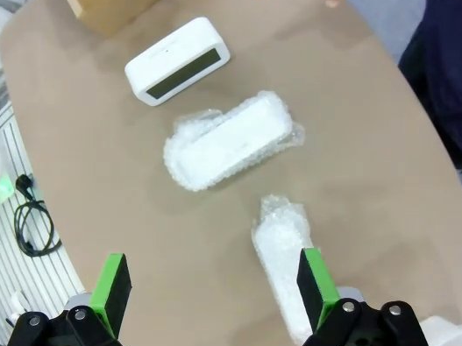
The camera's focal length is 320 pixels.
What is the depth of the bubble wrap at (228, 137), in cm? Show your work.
True size ≈ 15.4 cm
Edge pixels: (167, 165), (288, 110)
Apparent size = √((288 − 167)² + (165 − 110)²) = 133 px
Distance from the camera = focal length × true size / apparent size = 320 × 15.4 / 133 = 37.1 cm
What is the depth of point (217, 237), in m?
0.437
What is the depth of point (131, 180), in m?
0.474
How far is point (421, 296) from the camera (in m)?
0.359
